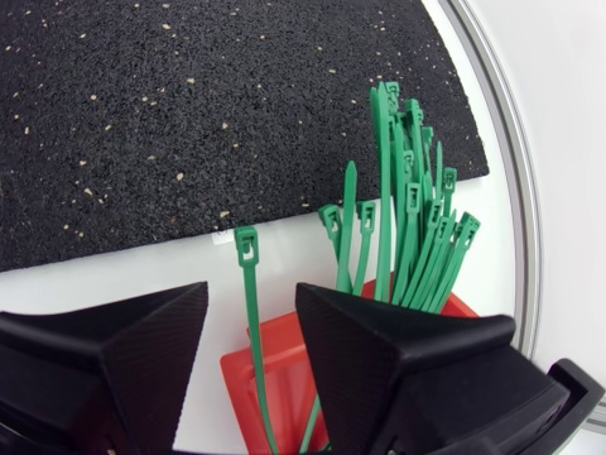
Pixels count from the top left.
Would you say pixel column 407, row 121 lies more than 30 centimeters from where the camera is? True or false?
false
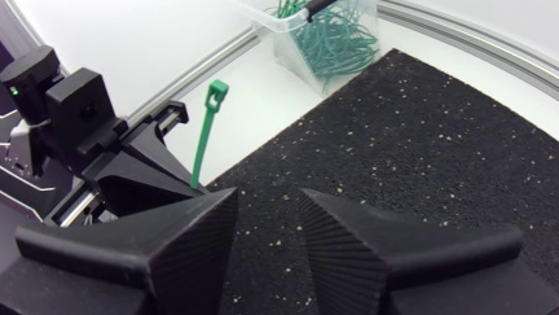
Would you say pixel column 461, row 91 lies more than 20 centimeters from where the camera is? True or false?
true
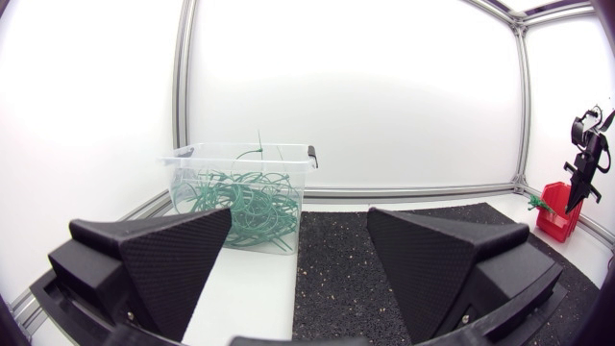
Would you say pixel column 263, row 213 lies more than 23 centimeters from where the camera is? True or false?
true
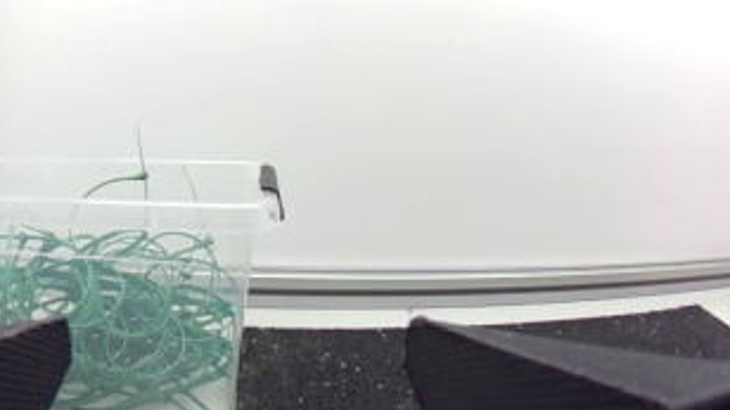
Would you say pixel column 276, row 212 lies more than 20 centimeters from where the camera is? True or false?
true
